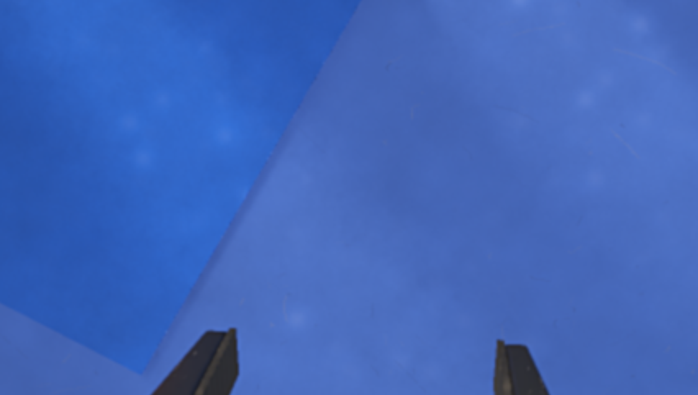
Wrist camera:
How far off is the surface at (330, 133) from whoever took this picture? Give it in m.
Answer:
Approx. 0.238 m
I'd like the distance from the camera to the surface at (184, 41). Give it in m.
Answer:
Approx. 0.231 m
Is distance camera to the surface at (513, 248) smaller than 0.2 m? Answer yes or no.
Answer:
No
Any idea how far the surface at (369, 69) is from the surface at (412, 289)? Give it in m.
Answer:
Approx. 0.086 m
How much distance separates the camera from the surface at (412, 289)? Give it in m.
Answer:
Approx. 0.257 m
